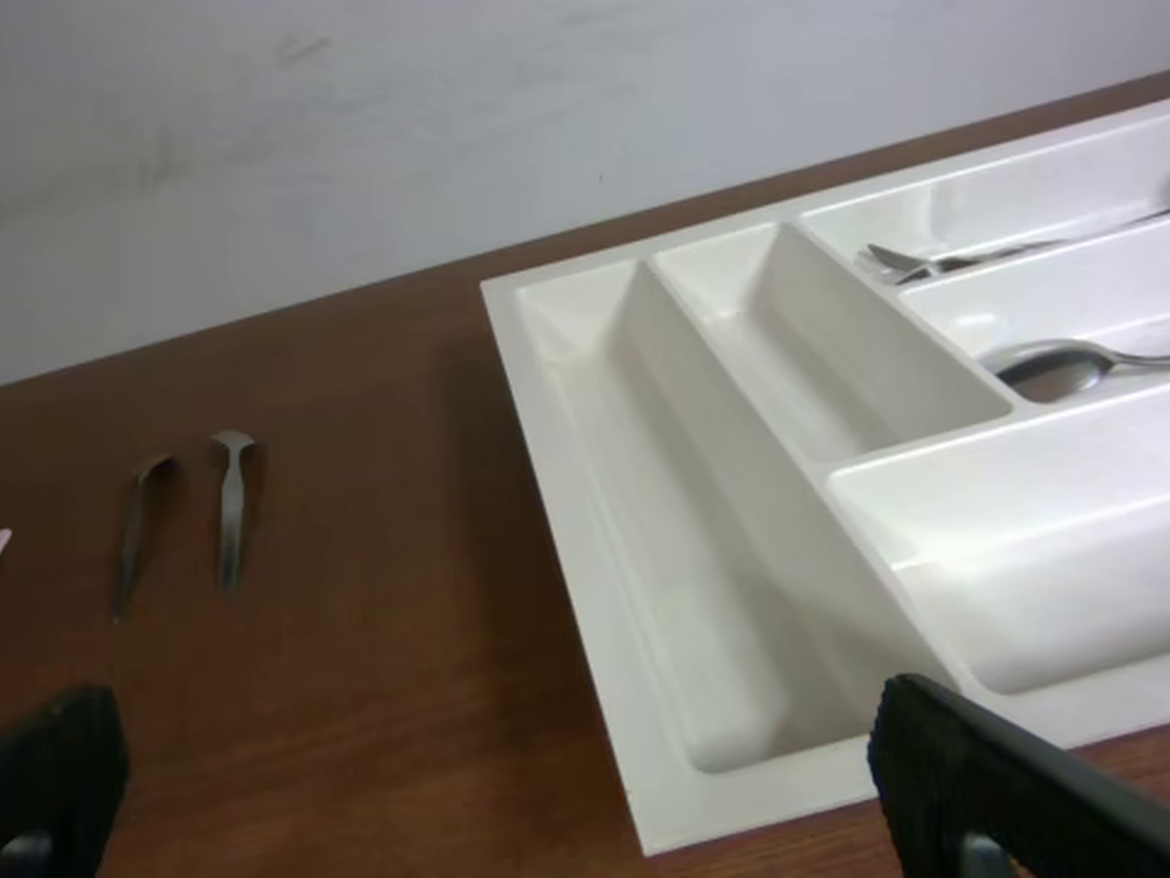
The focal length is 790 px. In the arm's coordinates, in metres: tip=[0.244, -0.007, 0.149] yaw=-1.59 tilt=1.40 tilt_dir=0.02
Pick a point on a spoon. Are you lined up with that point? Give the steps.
Spoon: at (1051, 367)
Going straight down, the gripper lands: below the image
Error right in the image ≈ 0.217 m
Error up in the image ≈ 0.244 m
Image right, in the arm's axes = (cos(yaw), sin(yaw)) = (cos(-1.59), sin(-1.59)) = (-0.019, -1.000)
Image up, in the arm's axes = (-sin(yaw), cos(yaw)) = (1.000, -0.019)
Move = error right × image right + error up × image up = 0.217 × (-0.019, -1.000) + 0.244 × (1.000, -0.019) = (0.240, -0.222) m
New position = tip + move = (0.244, -0.007) + (0.240, -0.222) = (0.484, -0.229) m
Distance to move = √(0.240² + (-0.222)²) = 0.327 m
Lined up (within 0.02 m)? 0.327 ≥ 0.02, so no
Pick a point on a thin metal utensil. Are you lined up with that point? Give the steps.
Thin metal utensil: at (883, 254)
Going straight down, the gripper lands: below the image
Error right in the image ≈ 0.192 m
Error up in the image ≈ 0.371 m
Image right, in the arm's axes = (cos(yaw), sin(yaw)) = (cos(-1.59), sin(-1.59)) = (-0.019, -1.000)
Image up, in the arm's axes = (-sin(yaw), cos(yaw)) = (1.000, -0.019)
Move = error right × image right + error up × image up = 0.192 × (-0.019, -1.000) + 0.371 × (1.000, -0.019) = (0.367, -0.199) m
New position = tip + move = (0.244, -0.007) + (0.367, -0.199) = (0.611, -0.206) m
Distance to move = √(0.367² + (-0.199)²) = 0.417 m
Lined up (within 0.02 m)? 0.417 ≥ 0.02, so no
